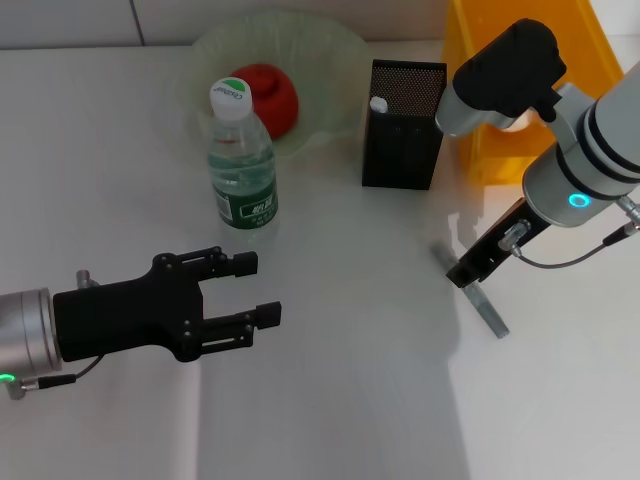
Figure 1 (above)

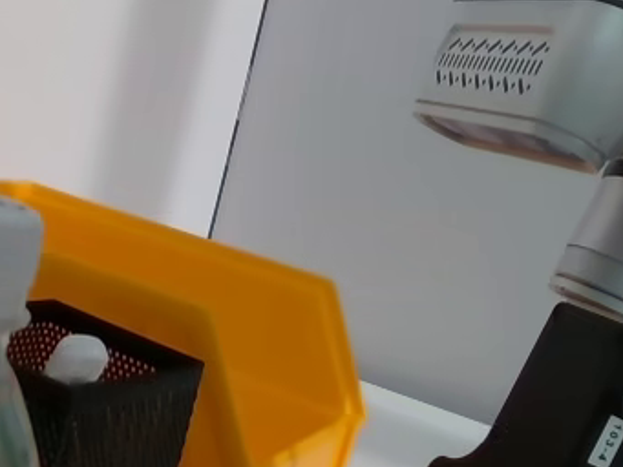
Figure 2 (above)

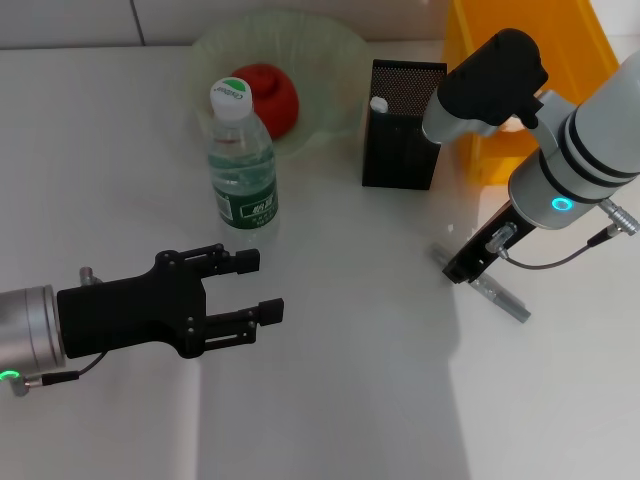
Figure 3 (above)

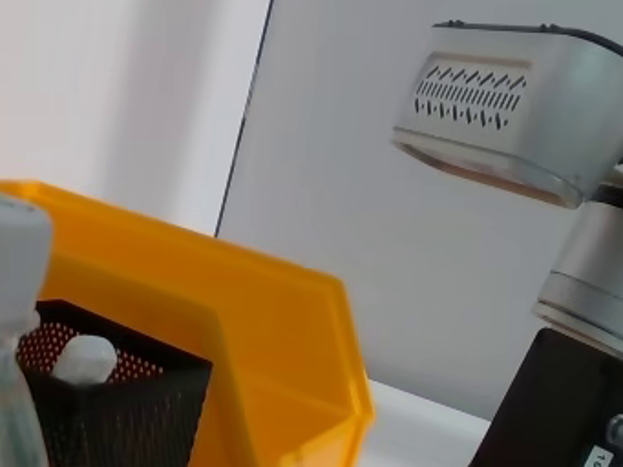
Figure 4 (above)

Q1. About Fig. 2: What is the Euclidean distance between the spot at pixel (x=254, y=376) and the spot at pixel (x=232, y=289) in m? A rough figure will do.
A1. 0.05 metres

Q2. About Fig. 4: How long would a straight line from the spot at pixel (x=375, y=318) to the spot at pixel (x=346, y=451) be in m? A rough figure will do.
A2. 0.35 metres

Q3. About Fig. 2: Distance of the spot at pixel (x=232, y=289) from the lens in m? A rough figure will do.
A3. 0.55 metres

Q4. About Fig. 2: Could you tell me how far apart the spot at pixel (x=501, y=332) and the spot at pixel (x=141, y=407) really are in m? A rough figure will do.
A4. 0.52 metres

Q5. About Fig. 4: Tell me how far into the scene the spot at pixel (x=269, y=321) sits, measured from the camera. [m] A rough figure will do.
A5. 0.55 metres

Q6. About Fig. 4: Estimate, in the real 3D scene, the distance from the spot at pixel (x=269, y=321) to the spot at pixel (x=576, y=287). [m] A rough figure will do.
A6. 0.23 metres

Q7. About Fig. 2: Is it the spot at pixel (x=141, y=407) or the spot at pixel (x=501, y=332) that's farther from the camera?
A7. The spot at pixel (x=501, y=332)

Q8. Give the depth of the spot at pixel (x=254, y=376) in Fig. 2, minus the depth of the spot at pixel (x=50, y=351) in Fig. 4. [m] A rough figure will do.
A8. 0.14 metres

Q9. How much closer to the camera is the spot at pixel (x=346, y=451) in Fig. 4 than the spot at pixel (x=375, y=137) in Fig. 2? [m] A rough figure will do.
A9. 0.33 metres

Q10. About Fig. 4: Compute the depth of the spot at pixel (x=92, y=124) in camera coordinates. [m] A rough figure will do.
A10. 0.69 metres

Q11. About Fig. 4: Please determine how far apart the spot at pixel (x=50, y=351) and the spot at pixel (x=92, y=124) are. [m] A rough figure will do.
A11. 0.31 metres

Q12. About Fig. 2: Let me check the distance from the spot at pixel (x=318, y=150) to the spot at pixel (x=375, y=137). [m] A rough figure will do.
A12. 0.05 metres

